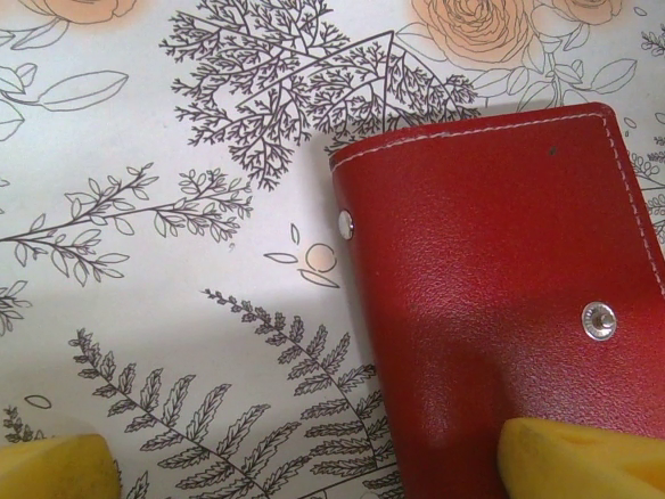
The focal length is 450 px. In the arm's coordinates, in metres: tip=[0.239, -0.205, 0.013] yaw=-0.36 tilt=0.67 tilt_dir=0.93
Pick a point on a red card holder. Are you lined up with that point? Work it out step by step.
Red card holder: at (499, 225)
Where the gripper would land, going straight down: (306, 431)
Error right in the picture ≈ 0.040 m
Error up in the picture ≈ 0.044 m
Picture right, in the arm's axes = (cos(yaw), sin(yaw)) = (cos(-0.36), sin(-0.36)) = (0.936, -0.352)
Picture up, in the arm's axes = (-sin(yaw), cos(yaw)) = (0.352, 0.936)
Move = error right × picture right + error up × picture up = 0.040 × (0.936, -0.352) + 0.044 × (0.352, 0.936) = (0.053, 0.027) m
New position = tip + move = (0.239, -0.205) + (0.053, 0.027) = (0.292, -0.178) m
Distance to move = √(0.053² + 0.027²) = 0.059 m
Lined up (within 0.02 m)? 0.059 ≥ 0.02, so no
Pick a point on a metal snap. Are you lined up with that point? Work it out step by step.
Metal snap: at (598, 316)
Where the gripper would land, going straight down: (306, 431)
Error right in the picture ≈ 0.065 m
Error up in the picture ≈ 0.024 m
Picture right, in the arm's axes = (cos(yaw), sin(yaw)) = (cos(-0.36), sin(-0.36)) = (0.936, -0.352)
Picture up, in the arm's axes = (-sin(yaw), cos(yaw)) = (0.352, 0.936)
Move = error right × picture right + error up × picture up = 0.065 × (0.936, -0.352) + 0.024 × (0.352, 0.936) = (0.069, 0.000) m
New position = tip + move = (0.239, -0.205) + (0.069, 0.000) = (0.308, -0.205) m
Distance to move = √(0.069² + 0.000²) = 0.069 m
Lined up (within 0.02 m)? 0.069 ≥ 0.02, so no
